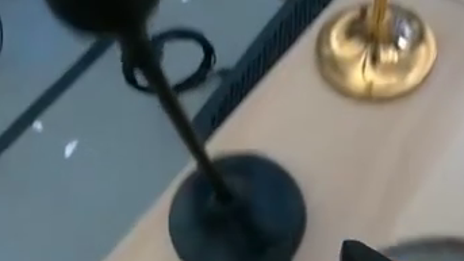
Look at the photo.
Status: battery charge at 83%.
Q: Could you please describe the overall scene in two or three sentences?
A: The photo shows a tilted and somewhat blurry view of a pale wooden surface holding a dark object with a slender stem and round base, as well as a shiny gold round base. Beyond the edge of the surface is a grey area with a dark loop and a dark strip. Part of a dark object is also visible at the bottom right.
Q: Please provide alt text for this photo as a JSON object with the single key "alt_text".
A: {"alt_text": "A blurry, tilted view of a black object with a thin stem and round base beside a shiny gold round base on a pale wooden surface."}
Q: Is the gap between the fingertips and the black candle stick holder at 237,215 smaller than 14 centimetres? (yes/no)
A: Yes
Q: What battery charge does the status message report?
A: 83%
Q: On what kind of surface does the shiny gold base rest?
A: The shiny gold base rests on a pale, wooden-looking surface.
